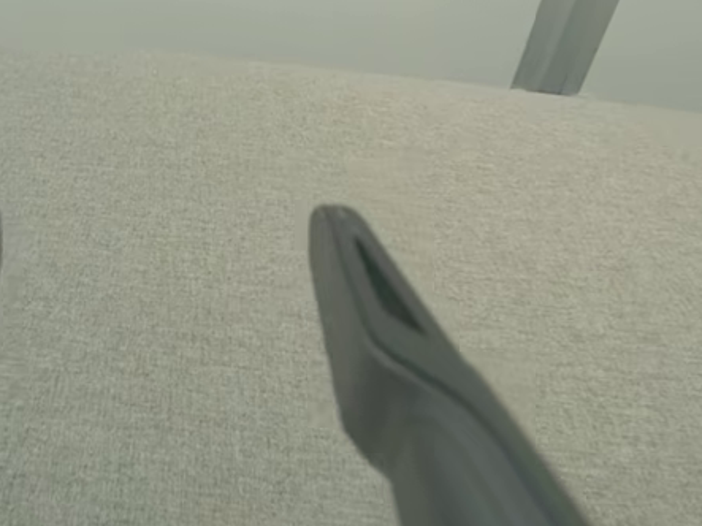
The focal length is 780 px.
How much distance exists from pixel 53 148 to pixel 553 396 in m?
0.243

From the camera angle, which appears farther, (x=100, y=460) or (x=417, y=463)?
(x=100, y=460)

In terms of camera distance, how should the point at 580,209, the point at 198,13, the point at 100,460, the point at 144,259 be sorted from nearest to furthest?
1. the point at 100,460
2. the point at 144,259
3. the point at 580,209
4. the point at 198,13

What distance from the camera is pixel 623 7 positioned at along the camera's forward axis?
2.740 ft

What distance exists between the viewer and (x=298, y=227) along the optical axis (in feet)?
1.155

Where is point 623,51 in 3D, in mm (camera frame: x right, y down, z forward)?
(268, -217, 866)

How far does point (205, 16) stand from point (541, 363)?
571 millimetres

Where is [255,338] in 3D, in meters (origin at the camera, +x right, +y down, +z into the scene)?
(-0.035, 0.028, 0.294)

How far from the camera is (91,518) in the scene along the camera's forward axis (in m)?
0.227

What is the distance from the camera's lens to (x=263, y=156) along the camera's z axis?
396 millimetres

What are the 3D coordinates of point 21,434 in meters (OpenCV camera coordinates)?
(-0.105, 0.057, 0.239)

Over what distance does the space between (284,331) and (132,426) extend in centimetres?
7.2

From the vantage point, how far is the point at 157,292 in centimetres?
30.0

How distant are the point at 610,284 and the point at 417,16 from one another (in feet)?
1.662

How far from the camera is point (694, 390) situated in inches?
12.97

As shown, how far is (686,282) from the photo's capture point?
38.3 centimetres

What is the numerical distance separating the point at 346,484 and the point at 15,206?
0.594ft

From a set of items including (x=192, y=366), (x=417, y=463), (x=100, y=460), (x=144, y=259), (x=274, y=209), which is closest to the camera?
(x=417, y=463)

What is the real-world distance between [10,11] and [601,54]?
60.8 cm

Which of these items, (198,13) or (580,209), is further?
(198,13)

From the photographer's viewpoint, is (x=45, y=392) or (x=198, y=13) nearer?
(x=45, y=392)

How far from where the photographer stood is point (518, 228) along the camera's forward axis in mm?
387

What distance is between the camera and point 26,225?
0.312 metres
